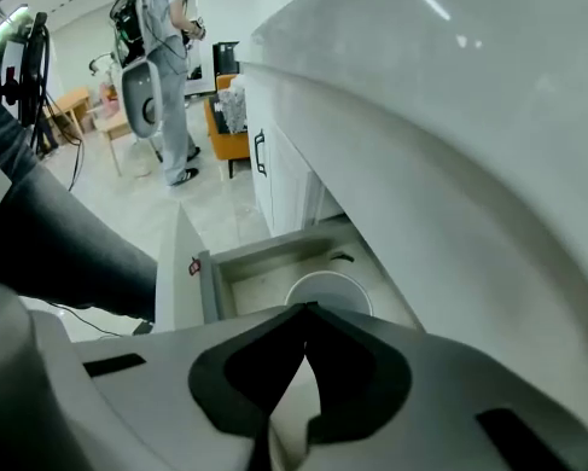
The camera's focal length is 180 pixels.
[request] quick q: the open white drawer @ x=272, y=262 under 51 cm from the cam?
[reply] yes
[request] Is the surface at x=188, y=105 nearer to the camera than the surface at x=291, y=98, or the other way round? Reply in plain English.
[reply] Looks like the surface at x=291, y=98.
[request] Could you estimate how far the surface at x=417, y=146 is from the camera (cm)? Reply in plain English.
[reply] About 6.5 cm.
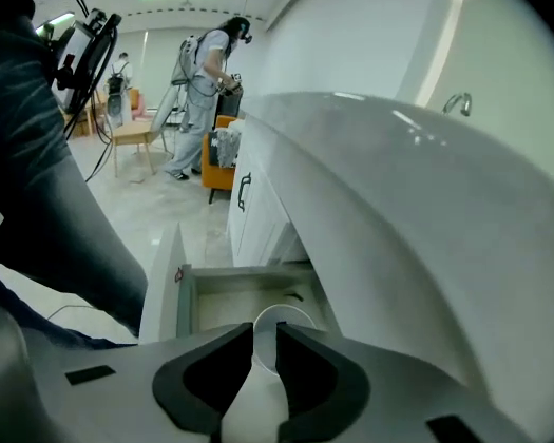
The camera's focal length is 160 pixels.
[request] quick q: the surface at x=137, y=199 under 40 cm from the cam?
[reply] no
[request] Is the surface at x=178, y=203 nearer to the camera than the open drawer @ x=216, y=292, or the other way round? Reply in plain English.
[reply] Looks like the open drawer @ x=216, y=292.
[request] Could you estimate how far the surface at x=300, y=261 is from the camera (cm)? Reply in plain English.
[reply] About 26.7 cm.
